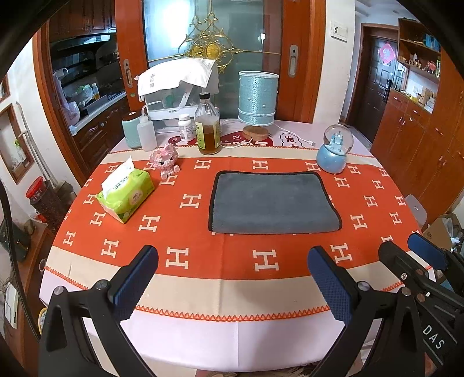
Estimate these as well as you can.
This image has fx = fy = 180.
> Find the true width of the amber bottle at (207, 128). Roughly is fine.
I'd estimate 7 centimeters.
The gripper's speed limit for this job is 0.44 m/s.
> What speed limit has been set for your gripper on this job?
My gripper's speed limit is 0.44 m/s.
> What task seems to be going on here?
Possibly handling or tidying tabletop items.
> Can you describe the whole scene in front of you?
I'm looking down at a table covered with an orange and cream patterned cloth, with a dark grey mat lying on it. Around the mat are a green tissue pack, a pink figurine, some bottles and a few other household items. Behind the table are wooden-framed doors and cabinets, and black gripper fingers show at the lower corners.
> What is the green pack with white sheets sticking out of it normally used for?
Dispensing tissues.
